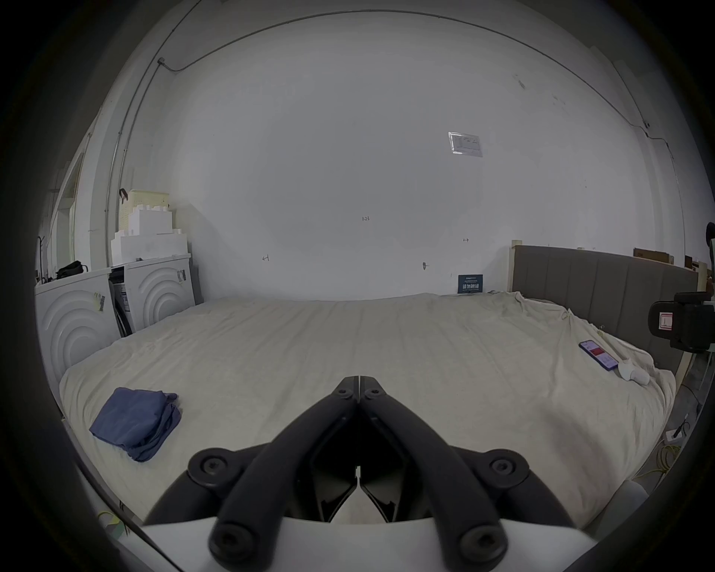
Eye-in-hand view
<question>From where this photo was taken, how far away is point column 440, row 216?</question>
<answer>114.3 cm</answer>
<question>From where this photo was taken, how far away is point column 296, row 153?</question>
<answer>110.6 cm</answer>
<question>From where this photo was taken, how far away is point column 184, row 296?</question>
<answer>110.4 cm</answer>
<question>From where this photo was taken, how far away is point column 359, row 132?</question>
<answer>106.2 cm</answer>
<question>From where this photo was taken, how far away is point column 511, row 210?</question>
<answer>109.5 cm</answer>
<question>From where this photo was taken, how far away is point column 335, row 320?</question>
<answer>84.6 cm</answer>
